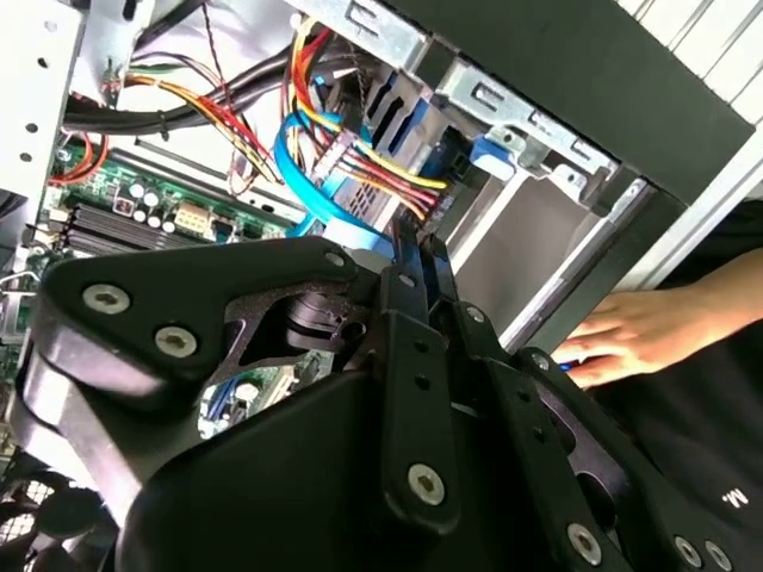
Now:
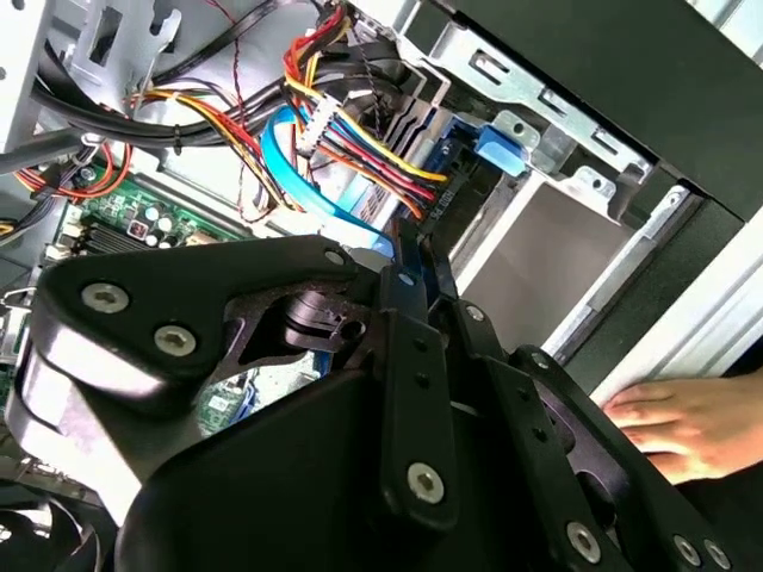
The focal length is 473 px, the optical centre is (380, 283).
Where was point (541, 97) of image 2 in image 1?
[531, 119]
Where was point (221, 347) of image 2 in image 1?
on the gripper
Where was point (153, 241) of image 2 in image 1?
[141, 216]
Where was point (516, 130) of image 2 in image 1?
[506, 140]
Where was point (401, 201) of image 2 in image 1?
[401, 203]
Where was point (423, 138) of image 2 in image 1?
[420, 139]
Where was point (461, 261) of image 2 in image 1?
[455, 246]
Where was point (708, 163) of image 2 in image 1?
[663, 163]
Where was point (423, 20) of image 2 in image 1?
[431, 60]
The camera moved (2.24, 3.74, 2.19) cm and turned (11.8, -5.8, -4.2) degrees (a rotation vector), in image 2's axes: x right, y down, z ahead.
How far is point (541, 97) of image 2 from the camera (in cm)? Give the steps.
Same point in image 1: (531, 119)
Lens distortion: small
Corrected for the turn = (531, 119) rotated by (-11.8, 5.8, 4.2) degrees = (585, 231)
Disparity in y = 231 - 97 = 134 px
Pixels from centre = 231 - 283 = -52 px
Depth = (focal length * move down - pixels from centre * move ahead) / disparity = (473 * 3.74 - (-52) * 2.19) / 134 = (1769.02 - (-113.88)) / 134 = 1882.9 / 134 = 14.1 cm
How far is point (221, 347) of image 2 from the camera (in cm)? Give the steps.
Same point in image 1: it moves with the camera, so can't triangulate
Depth by eye ≈ 7.3 cm
